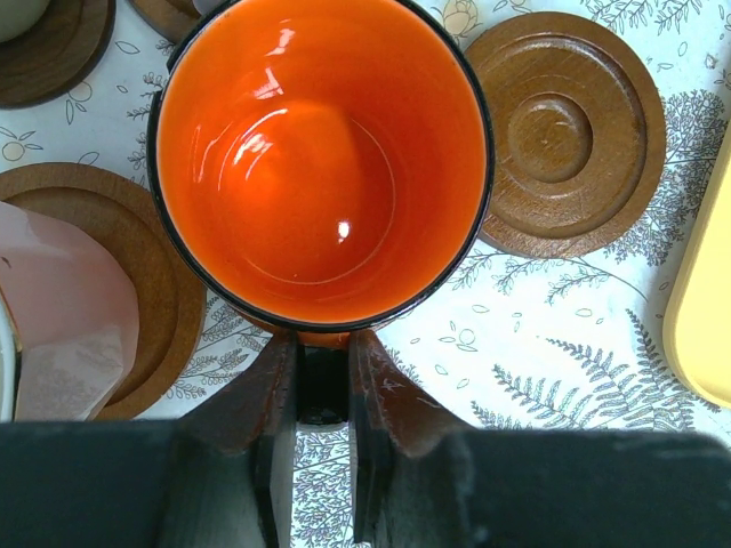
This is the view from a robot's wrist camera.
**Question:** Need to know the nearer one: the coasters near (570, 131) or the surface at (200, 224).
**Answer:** the surface at (200, 224)

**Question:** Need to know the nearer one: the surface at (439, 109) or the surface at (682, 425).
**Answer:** the surface at (439, 109)

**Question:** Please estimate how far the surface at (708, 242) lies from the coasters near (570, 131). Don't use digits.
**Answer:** eighty-nine millimetres

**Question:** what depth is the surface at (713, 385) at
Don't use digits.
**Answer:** two hundred forty-six millimetres

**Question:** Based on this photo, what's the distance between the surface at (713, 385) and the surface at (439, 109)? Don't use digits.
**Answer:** two hundred eight millimetres

